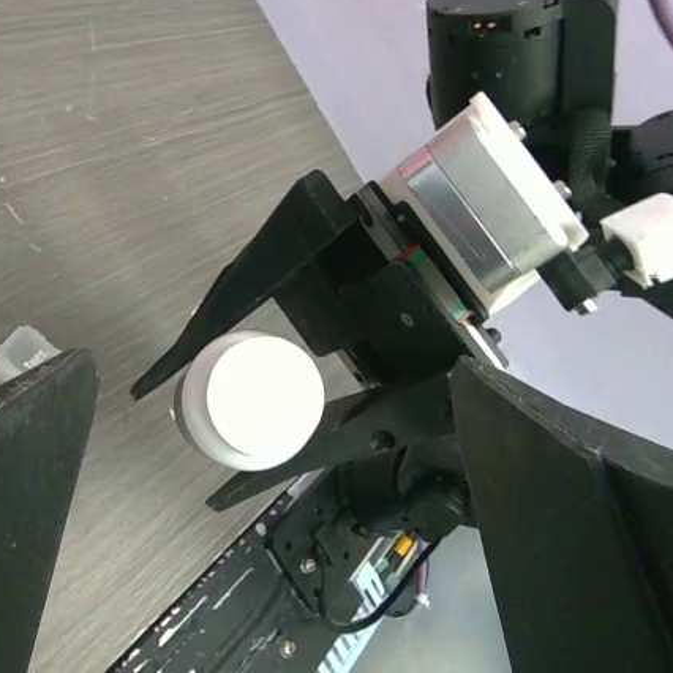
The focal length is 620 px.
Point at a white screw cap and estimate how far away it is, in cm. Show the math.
Pixel: (251, 397)
Edges: (212, 459), (290, 342)
Apparent span = sqrt((290 - 212)**2 + (459 - 342)**2) = 141 px
Actual span ~ 4.6 cm
Distance = focal length * actual span / apparent span = 620 * 4.6 / 141 = 20.2 cm
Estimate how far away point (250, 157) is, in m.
0.571
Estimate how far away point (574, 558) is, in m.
0.089
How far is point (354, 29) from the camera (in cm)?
65.2
